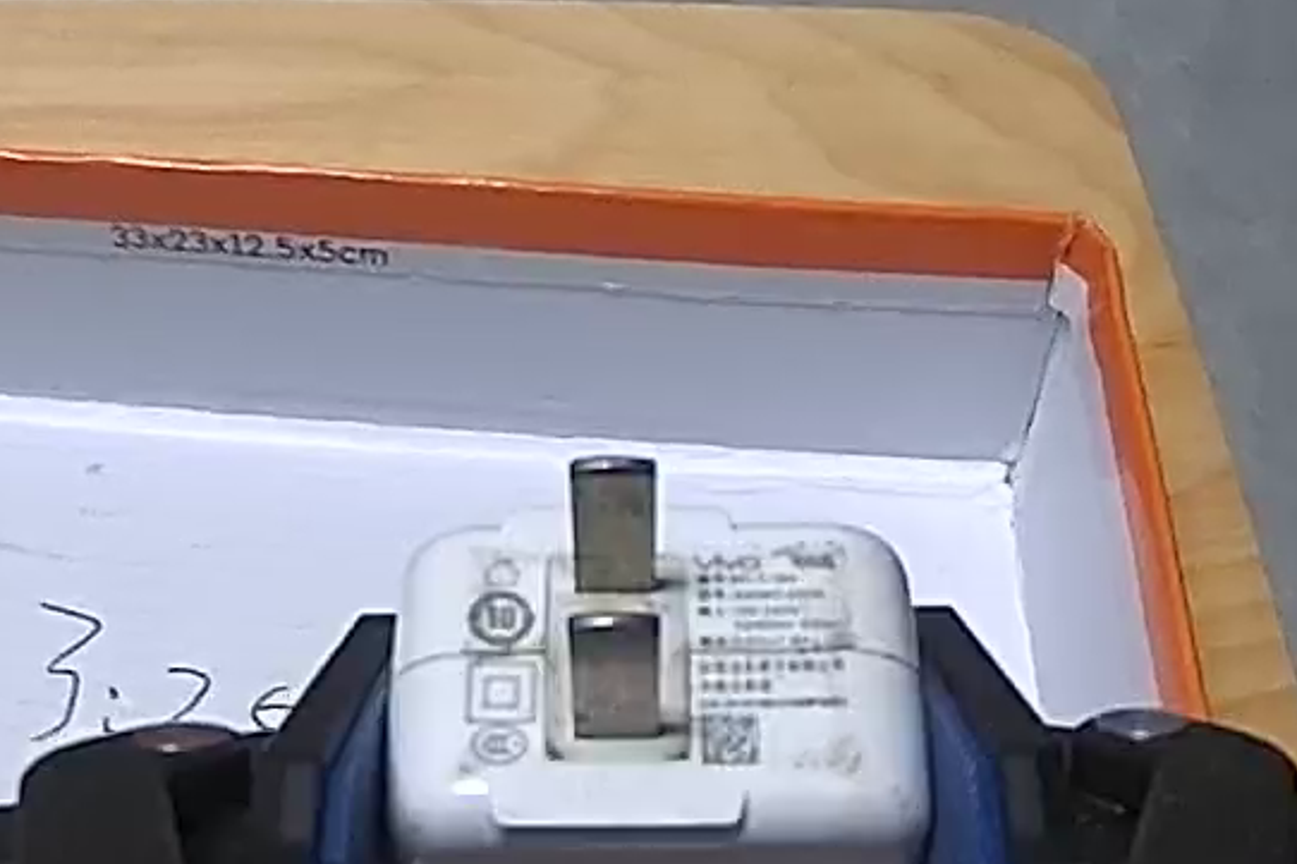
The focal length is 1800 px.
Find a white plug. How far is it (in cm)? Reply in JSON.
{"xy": [652, 738], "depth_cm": 11.5}
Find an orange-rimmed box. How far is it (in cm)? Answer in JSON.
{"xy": [94, 446], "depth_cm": 25.6}
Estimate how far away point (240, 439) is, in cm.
25.8
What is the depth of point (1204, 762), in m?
0.093
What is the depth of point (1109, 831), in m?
0.101
